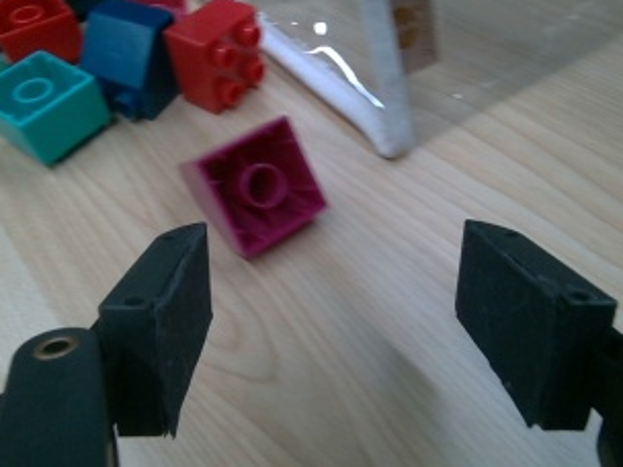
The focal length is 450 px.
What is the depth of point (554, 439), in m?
0.109
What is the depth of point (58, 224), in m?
0.150
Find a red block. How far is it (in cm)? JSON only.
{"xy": [214, 39], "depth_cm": 15.8}
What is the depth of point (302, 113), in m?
0.180
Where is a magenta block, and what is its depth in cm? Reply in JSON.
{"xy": [253, 185], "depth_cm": 13.8}
